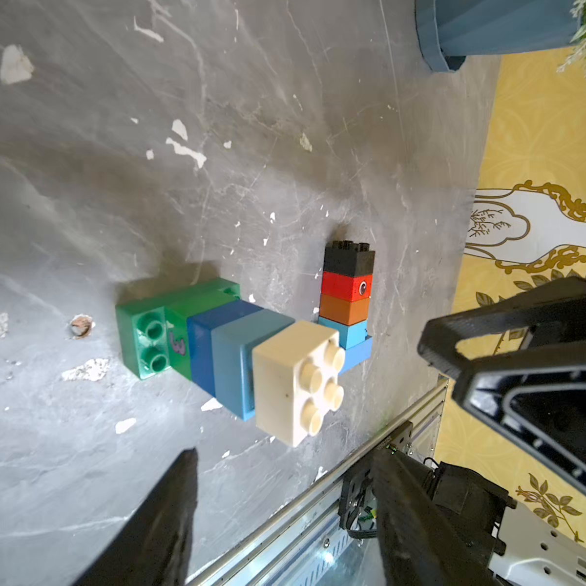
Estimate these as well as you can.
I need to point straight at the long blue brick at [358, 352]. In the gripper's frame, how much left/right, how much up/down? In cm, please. right 6.9 centimeters / down 9.4 centimeters
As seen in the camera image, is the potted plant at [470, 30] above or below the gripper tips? above
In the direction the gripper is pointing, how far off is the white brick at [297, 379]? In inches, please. 0.9 inches
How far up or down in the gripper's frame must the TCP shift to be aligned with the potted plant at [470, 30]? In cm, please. up 15.1 centimeters
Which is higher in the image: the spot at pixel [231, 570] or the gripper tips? the gripper tips
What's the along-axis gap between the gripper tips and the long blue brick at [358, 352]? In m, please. 0.172 meters
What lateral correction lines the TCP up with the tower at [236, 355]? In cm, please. left 1.7 centimeters
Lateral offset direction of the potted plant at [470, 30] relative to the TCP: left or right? right
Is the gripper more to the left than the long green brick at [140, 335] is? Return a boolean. false
